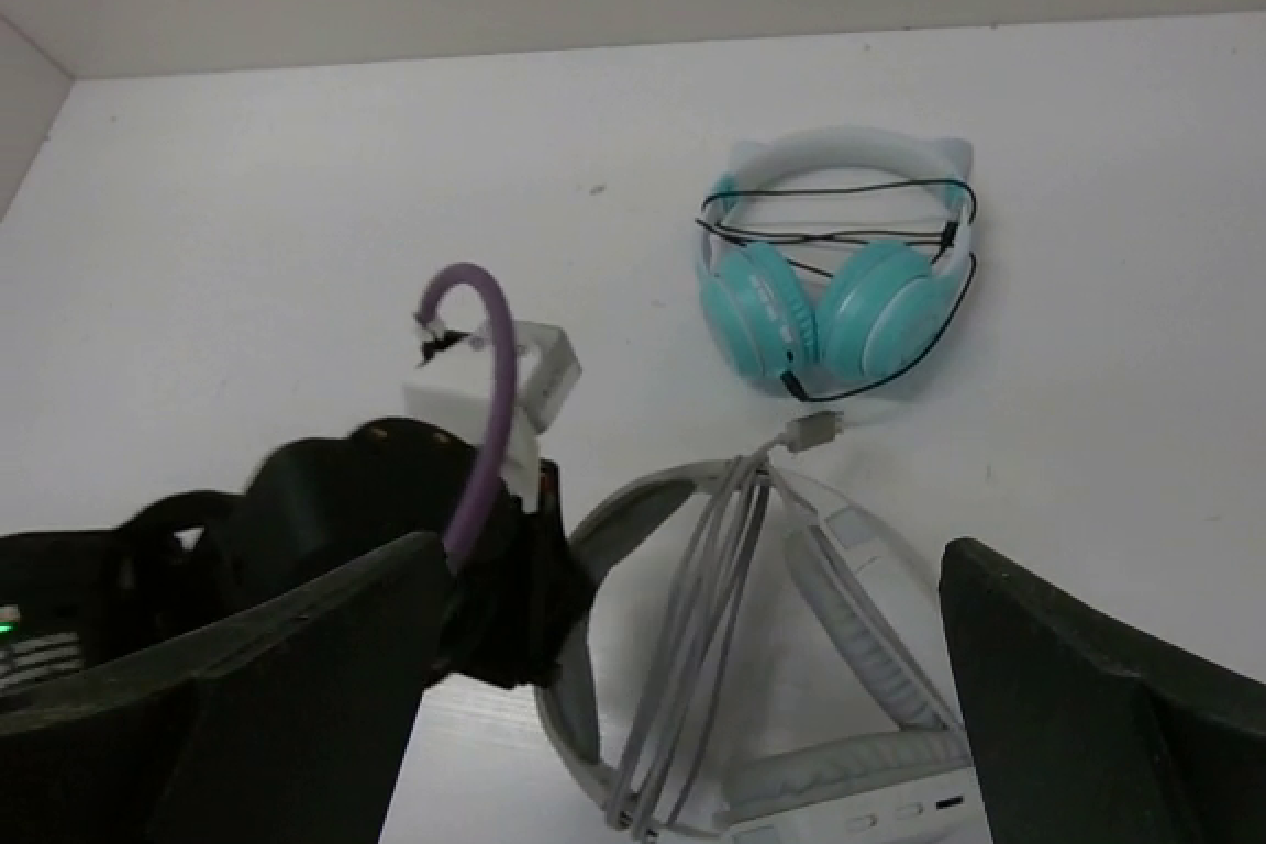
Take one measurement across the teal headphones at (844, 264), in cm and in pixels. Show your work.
Real size: about 17.1 cm
Edges: (697, 264), (974, 264)
Apparent size = 974 - 697 = 277 px
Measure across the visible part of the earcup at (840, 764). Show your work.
Real size: about 2.3 cm
Edges: (835, 740), (848, 794)
Apparent size = sqrt((848 - 835)^2 + (794 - 740)^2) = 56 px
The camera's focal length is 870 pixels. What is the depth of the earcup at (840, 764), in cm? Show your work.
Distance from the camera = focal length * real size / apparent size = 870 * 2.3 / 56 = 35.7 cm
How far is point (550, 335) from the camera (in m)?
0.34
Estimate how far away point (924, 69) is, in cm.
63.2
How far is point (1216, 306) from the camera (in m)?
0.52
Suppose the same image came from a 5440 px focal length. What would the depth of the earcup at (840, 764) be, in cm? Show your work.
Distance from the camera = focal length * real size / apparent size = 5440 * 2.3 / 56 = 223.4 cm
